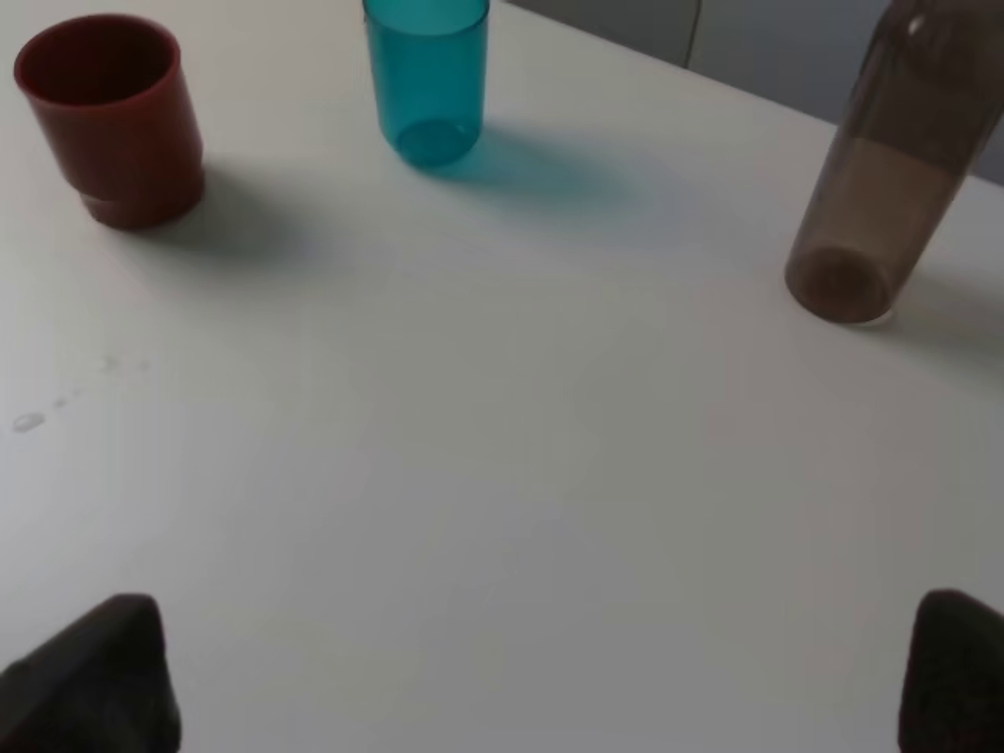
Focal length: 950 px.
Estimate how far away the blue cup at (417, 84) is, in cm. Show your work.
True size ≈ 6.2 cm
Edge pixels: (374, 84), (483, 84)
Apparent size = 483 - 374 = 109 px
Depth = focal length * true size / apparent size = 950 * 6.2 / 109 = 54.0 cm
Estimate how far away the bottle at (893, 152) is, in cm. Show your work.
True size ≈ 5.8 cm
Edge pixels: (838, 131), (963, 179)
Apparent size = sqrt((963 - 838)^2 + (179 - 131)^2) = 134 px
Depth = focal length * true size / apparent size = 950 * 5.8 / 134 = 41.1 cm
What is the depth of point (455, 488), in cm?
45.1
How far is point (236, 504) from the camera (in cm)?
44.1
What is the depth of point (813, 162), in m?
0.60
